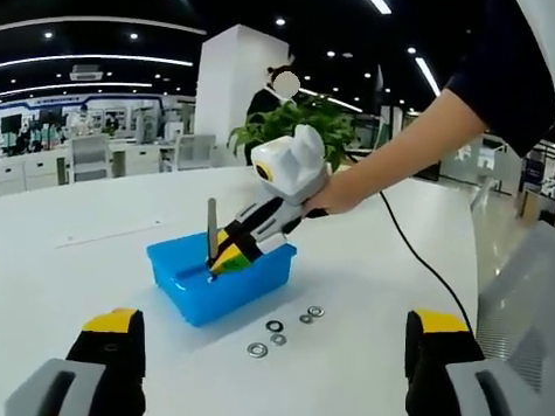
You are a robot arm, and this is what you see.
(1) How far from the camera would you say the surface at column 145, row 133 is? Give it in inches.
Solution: Looks like 116.9in.
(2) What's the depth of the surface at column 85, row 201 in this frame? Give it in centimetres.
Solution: About 56.3cm from the camera.
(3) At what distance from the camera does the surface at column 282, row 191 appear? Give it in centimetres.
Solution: Roughly 28.1cm from the viewpoint.
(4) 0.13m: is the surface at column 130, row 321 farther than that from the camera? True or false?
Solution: false
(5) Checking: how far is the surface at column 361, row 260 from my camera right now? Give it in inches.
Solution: Its depth is about 16.3in.
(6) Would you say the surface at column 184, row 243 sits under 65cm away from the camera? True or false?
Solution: true
